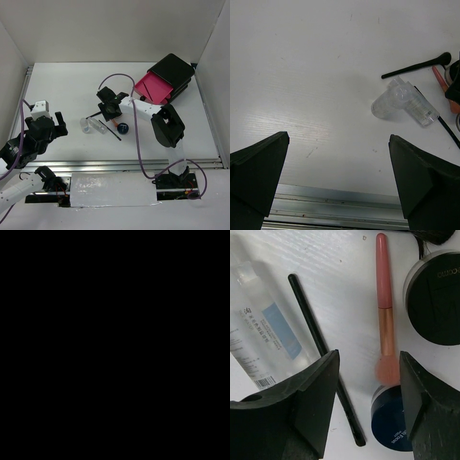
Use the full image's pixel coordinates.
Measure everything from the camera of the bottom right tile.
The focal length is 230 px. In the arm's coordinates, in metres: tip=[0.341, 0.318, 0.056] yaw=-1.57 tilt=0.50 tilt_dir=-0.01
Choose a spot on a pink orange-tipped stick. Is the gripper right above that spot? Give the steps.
Pink orange-tipped stick: pixel (385, 313)
Spot straight below the gripper: (370, 332)
Error right in the image ≈ 0.012 m
Error up in the image ≈ 0.018 m
Image right, in the arm's axes = (cos(yaw), sin(yaw)) = (cos(-1.57), sin(-1.57)) = (0.001, -1.000)
Image up, in the arm's axes = (-sin(yaw), cos(yaw)) = (1.000, 0.001)
Move = error right · image right + error up · image up = 0.012 · (0.001, -1.000) + 0.018 · (1.000, 0.001) = (0.018, -0.012) m
Target = tip + move = (0.341, 0.318) + (0.018, -0.012) = (0.359, 0.306) m
Length of the move = √(0.018² + (-0.012)²) = 0.022 m
Lined up (within 0.02 m)? 0.022 ≥ 0.02, so no
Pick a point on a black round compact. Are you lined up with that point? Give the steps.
Black round compact: pixel (454, 297)
Spot straight below the gripper: (370, 332)
Error right in the image ≈ 0.056 m
Error up in the image ≈ 0.035 m
Image right, in the arm's axes = (cos(yaw), sin(yaw)) = (cos(-1.57), sin(-1.57)) = (0.001, -1.000)
Image up, in the arm's axes = (-sin(yaw), cos(yaw)) = (1.000, 0.001)
Move = error right · image right + error up · image up = 0.056 · (0.001, -1.000) + 0.035 · (1.000, 0.001) = (0.035, -0.056) m
Target = tip + move = (0.341, 0.318) + (0.035, -0.056) = (0.376, 0.262) m
Length of the move = √(0.035² + (-0.056)²) = 0.066 m
Lined up (within 0.02 m)? 0.066 ≥ 0.02, so no
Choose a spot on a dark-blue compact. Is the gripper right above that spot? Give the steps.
Dark-blue compact: pixel (390, 423)
Spot straight below the gripper: (370, 332)
Error right in the image ≈ 0.017 m
Error up in the image ≈ -0.073 m
Image right, in the arm's axes = (cos(yaw), sin(yaw)) = (cos(-1.57), sin(-1.57)) = (0.001, -1.000)
Image up, in the arm's axes = (-sin(yaw), cos(yaw)) = (1.000, 0.001)
Move = error right · image right + error up · image up = 0.017 · (0.001, -1.000) + (-0.073) · (1.000, 0.001) = (-0.073, -0.017) m
Target = tip + move = (0.341, 0.318) + (-0.073, -0.017) = (0.268, 0.301) m
Length of the move = √((-0.073)² + (-0.017)²) = 0.075 m
Lined up (within 0.02 m)? 0.075 ≥ 0.02, so no
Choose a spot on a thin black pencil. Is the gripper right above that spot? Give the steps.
Thin black pencil: pixel (322, 346)
Spot straight below the gripper: (370, 332)
Error right in the image ≈ -0.038 m
Error up in the image ≈ -0.010 m
Image right, in the arm's axes = (cos(yaw), sin(yaw)) = (cos(-1.57), sin(-1.57)) = (0.001, -1.000)
Image up, in the arm's axes = (-sin(yaw), cos(yaw)) = (1.000, 0.001)
Move = error right · image right + error up · image up = -0.038 · (0.001, -1.000) + (-0.010) · (1.000, 0.001) = (-0.010, 0.038) m
Target = tip + move = (0.341, 0.318) + (-0.010, 0.038) = (0.331, 0.356) m
Length of the move = √((-0.010)² + 0.038²) = 0.039 m
Lined up (within 0.02 m)? 0.039 ≥ 0.02, so no
